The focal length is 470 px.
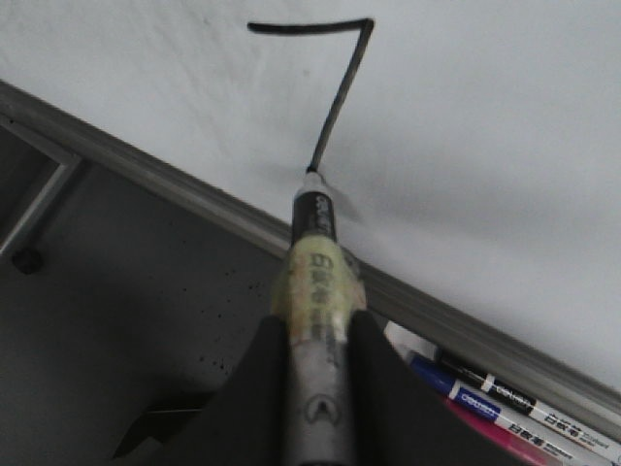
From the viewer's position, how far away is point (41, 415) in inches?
43.16

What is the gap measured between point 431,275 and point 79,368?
1.15m

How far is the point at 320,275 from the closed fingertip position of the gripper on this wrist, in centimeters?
1.9

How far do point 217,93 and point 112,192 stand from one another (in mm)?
1141

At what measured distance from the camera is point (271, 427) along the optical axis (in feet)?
0.24

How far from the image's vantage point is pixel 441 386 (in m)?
0.32

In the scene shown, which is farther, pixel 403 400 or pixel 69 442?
pixel 69 442

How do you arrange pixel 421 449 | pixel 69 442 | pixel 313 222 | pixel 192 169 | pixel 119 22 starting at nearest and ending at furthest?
pixel 421 449
pixel 313 222
pixel 119 22
pixel 192 169
pixel 69 442

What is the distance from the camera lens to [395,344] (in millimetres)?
343

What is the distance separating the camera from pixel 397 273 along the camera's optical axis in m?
0.19

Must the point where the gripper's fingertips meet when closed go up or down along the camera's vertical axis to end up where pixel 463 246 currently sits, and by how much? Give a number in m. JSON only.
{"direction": "up", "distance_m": 0.023}

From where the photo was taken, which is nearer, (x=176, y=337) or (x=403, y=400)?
(x=403, y=400)

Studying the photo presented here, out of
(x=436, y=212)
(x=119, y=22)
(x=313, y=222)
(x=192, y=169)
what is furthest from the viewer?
(x=192, y=169)

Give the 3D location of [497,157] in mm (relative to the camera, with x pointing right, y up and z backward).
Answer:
(57, 20, -150)

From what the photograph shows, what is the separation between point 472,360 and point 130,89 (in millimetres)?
186

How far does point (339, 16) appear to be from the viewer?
0.15 metres

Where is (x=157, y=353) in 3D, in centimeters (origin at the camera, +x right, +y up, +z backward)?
(-35.6, -29.7, -108.5)

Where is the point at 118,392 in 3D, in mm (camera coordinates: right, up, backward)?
(-440, -382, -1078)

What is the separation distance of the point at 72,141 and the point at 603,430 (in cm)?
26.9

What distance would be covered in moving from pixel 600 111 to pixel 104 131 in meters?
0.21

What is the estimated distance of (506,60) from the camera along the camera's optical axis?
135 mm

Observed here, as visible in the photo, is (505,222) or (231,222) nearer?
(505,222)

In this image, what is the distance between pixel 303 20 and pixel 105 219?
1176 millimetres

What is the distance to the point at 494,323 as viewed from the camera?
7.16 inches

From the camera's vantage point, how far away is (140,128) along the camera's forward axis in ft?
0.73

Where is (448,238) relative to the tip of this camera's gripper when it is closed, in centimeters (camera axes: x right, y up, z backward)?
(4.8, 2.6, -5.5)

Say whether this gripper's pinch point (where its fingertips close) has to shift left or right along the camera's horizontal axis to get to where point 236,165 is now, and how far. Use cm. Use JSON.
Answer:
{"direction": "left", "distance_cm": 3.5}
